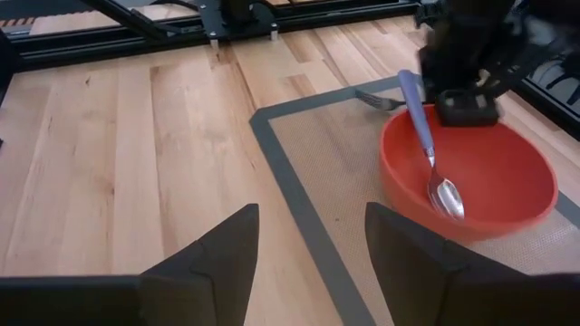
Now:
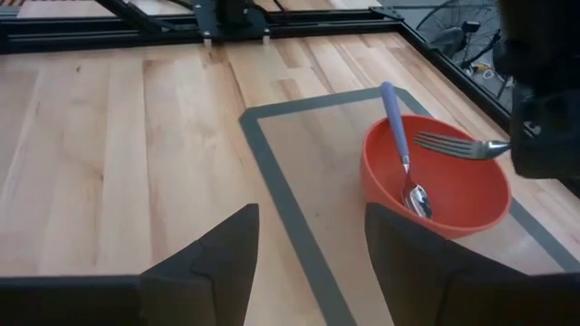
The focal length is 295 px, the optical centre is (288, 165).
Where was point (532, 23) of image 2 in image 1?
moved
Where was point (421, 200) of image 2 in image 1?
[451, 196]
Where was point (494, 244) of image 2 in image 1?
[538, 244]
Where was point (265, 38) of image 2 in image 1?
[273, 33]
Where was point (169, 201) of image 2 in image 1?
[180, 213]
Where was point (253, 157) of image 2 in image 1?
[265, 160]
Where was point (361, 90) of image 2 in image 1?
[377, 80]
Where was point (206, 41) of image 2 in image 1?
[212, 42]
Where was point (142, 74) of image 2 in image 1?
[150, 82]
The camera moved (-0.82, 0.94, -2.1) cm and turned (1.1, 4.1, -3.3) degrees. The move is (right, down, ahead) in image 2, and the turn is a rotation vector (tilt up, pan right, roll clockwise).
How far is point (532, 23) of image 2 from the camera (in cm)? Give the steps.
Match in image 1: it moved, so can't triangulate
Depth by eye ~ 14.3 cm
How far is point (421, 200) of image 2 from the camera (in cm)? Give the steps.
Match in image 1: (451, 196)
Lens distortion: small
With the camera's turn undone = (451, 196) rotated by (-1.1, -4.1, 3.3) degrees = (423, 209)
Disparity in y = 209 - 200 = 9 px, too small to triangulate
Depth by eye ~ 33.2 cm
